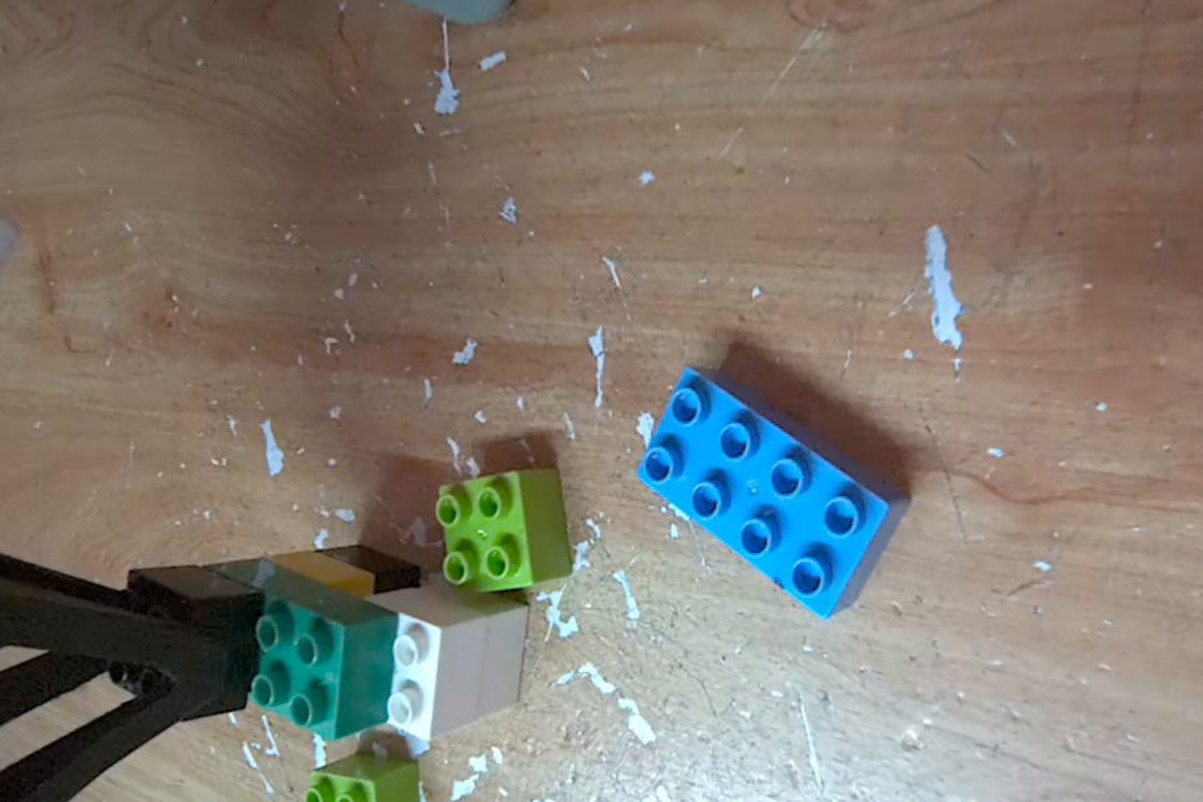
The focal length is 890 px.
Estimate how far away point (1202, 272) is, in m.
0.192
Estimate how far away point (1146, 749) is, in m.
0.204
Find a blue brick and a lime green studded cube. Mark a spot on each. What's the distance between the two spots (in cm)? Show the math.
Blue brick: at (733, 471), depth ≈ 22.4 cm
Lime green studded cube: at (504, 525), depth ≈ 26.2 cm
Offset across the image ≈ 6.8 cm
Depth offset = 26.2 - 22.4 = 3.8 cm
Straight-line distance = sqrt(offset across the image^2 + depth offset^2) = sqrt(6.8^2 + 3.8^2) = 7.8 cm
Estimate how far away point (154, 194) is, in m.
0.361
